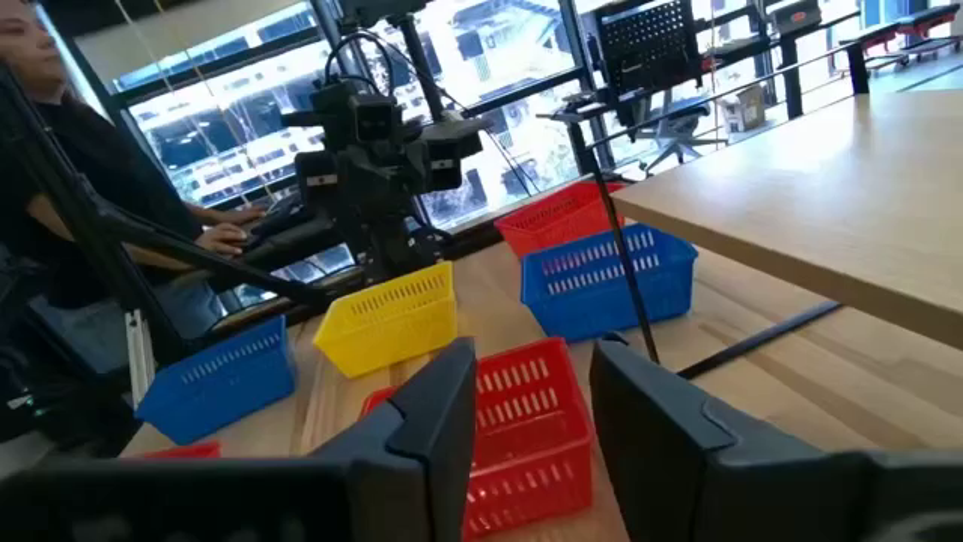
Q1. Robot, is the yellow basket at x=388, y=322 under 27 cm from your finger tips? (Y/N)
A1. N.

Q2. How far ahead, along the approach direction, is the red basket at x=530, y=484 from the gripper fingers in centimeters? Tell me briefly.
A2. I'd say 11.6 cm.

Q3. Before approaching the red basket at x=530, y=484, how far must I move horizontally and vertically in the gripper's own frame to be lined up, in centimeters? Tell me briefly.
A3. Shift 1.2 cm right and 14.8 cm down.

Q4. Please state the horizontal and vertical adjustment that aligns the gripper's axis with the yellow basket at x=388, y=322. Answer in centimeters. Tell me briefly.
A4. The gripper should go 11.4 cm left and 16.6 cm down.

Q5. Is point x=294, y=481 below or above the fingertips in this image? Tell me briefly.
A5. In the image, point x=294, y=481 is below the fingertips.

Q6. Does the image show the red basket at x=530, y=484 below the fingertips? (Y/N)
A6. Y.

